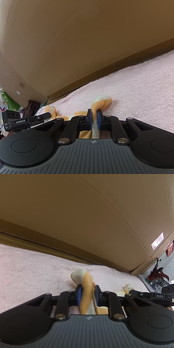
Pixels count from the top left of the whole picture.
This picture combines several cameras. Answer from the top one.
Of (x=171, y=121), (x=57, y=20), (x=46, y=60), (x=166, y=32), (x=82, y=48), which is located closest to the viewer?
(x=171, y=121)

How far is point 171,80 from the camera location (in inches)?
4.29

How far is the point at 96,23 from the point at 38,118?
0.291 m

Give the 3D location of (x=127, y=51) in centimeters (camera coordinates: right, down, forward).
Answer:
(9.4, -8.3, 20.9)

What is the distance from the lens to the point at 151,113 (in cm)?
10.7

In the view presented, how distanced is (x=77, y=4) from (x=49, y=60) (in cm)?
20.2

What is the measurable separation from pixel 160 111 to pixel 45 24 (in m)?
0.299

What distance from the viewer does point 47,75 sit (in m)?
0.373

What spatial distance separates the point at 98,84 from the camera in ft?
0.819

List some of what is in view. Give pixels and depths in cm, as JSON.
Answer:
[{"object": "pink towel", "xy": [153, 96], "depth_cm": 12.1}]

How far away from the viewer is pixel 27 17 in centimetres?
19.6

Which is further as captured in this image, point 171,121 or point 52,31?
point 52,31

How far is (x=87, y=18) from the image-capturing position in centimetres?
17.5

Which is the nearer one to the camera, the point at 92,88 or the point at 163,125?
the point at 163,125

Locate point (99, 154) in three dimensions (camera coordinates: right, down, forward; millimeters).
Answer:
(6, 37, 45)

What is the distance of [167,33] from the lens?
13.6cm

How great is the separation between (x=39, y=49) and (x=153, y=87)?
318 mm

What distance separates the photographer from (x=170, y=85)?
10.7 cm
